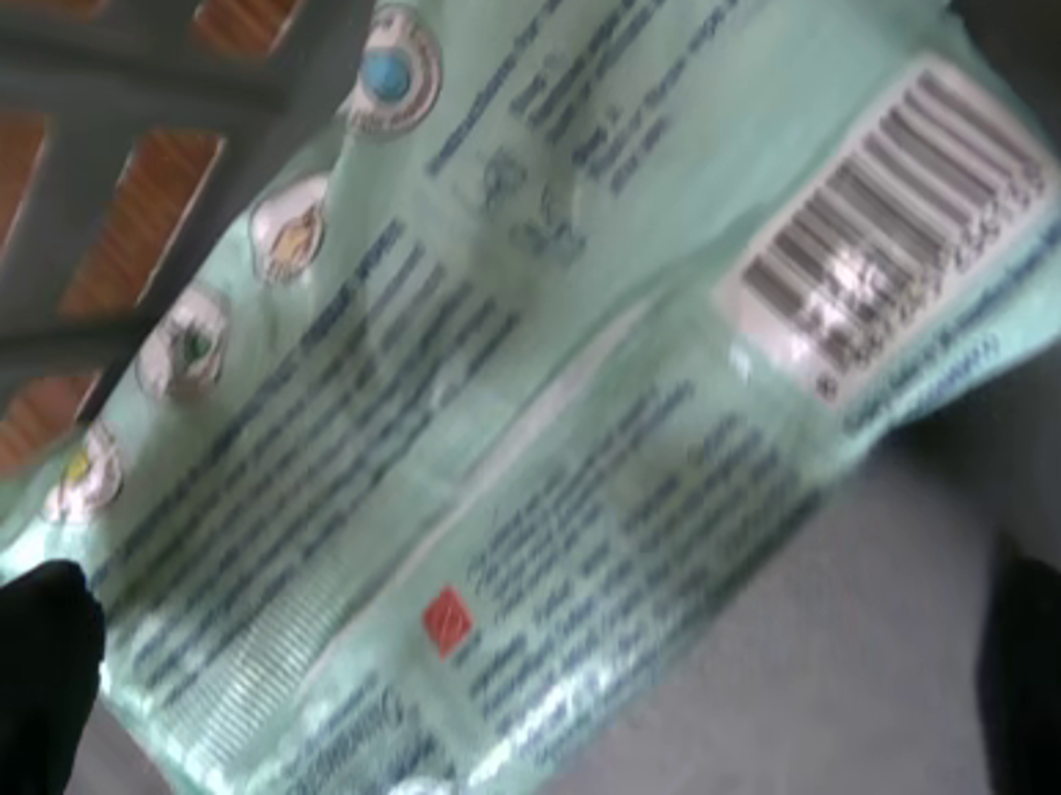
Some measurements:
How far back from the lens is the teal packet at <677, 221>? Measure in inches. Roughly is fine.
about 3 inches
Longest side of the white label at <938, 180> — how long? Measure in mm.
about 28 millimetres
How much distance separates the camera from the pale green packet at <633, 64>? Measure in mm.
about 85 millimetres
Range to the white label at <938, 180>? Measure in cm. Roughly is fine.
about 8 centimetres
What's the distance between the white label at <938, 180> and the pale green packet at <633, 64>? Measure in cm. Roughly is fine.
about 3 centimetres
